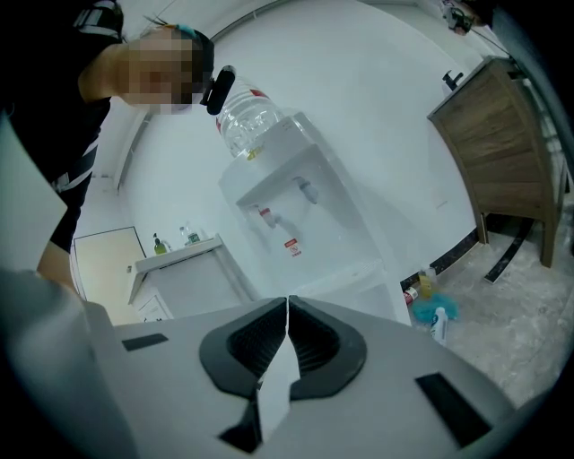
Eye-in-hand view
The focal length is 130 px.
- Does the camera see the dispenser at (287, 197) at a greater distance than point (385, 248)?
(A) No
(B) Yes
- B
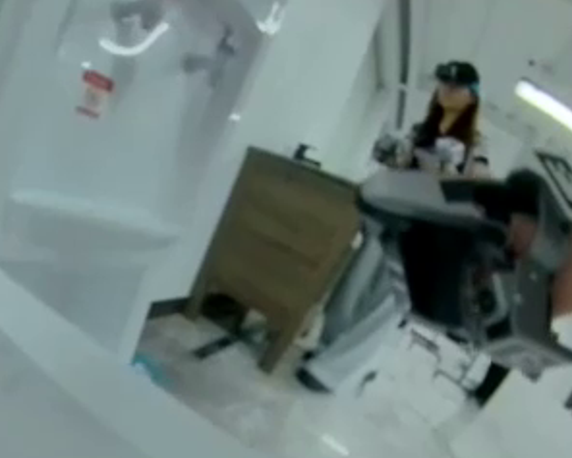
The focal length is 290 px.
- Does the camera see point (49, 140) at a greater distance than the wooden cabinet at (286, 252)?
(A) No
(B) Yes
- A
